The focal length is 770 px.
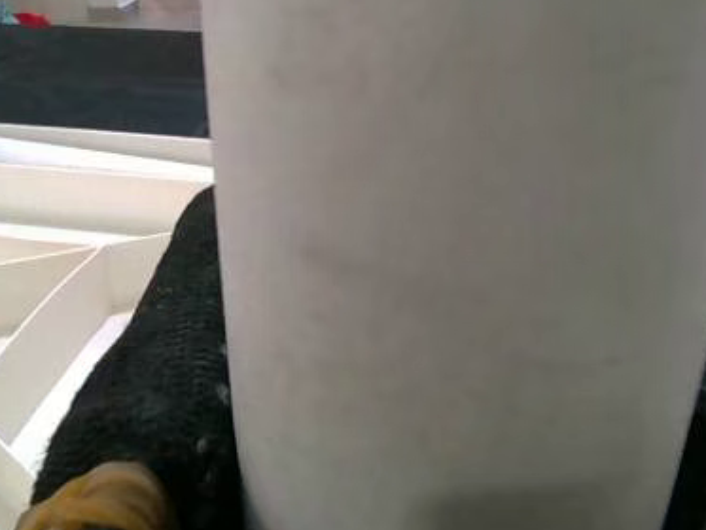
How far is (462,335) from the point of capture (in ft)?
0.182

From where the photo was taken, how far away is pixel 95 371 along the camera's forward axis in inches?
2.55

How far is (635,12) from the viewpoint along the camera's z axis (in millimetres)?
51

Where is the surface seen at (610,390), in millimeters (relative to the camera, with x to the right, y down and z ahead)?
(19, 9, 56)

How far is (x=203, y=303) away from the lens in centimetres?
6.7

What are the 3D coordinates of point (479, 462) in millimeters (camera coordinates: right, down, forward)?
(9, 14, 55)

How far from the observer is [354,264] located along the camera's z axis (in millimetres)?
56

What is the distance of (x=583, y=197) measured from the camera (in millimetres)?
56

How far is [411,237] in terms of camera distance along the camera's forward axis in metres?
0.056

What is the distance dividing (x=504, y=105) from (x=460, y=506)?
0.028 meters

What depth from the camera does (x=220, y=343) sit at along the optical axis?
0.210 ft

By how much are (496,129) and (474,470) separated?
0.024m

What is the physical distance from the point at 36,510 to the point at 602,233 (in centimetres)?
4.9

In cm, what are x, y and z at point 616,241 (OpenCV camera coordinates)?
(2.0, -0.2, 5.8)

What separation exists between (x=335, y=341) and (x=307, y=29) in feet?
0.075

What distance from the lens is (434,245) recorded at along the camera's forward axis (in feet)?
0.185

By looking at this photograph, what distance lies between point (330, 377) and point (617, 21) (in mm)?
32

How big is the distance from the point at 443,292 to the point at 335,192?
0.036ft
